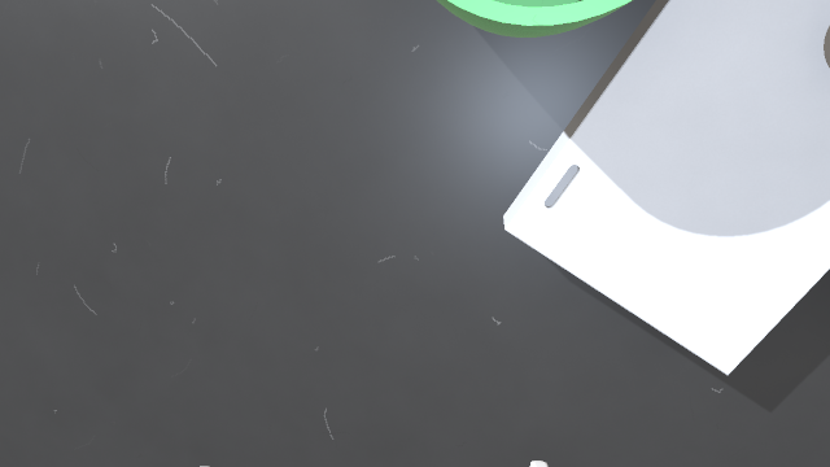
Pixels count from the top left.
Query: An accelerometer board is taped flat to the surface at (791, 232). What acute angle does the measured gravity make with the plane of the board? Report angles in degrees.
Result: approximately 90°
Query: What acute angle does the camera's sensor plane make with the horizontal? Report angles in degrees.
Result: approximately 16°
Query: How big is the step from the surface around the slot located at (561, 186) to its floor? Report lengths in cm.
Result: approximately 0.5 cm
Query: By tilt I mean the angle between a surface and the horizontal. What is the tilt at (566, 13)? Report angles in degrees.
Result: approximately 0°
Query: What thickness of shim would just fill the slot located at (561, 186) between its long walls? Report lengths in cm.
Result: approximately 0.4 cm
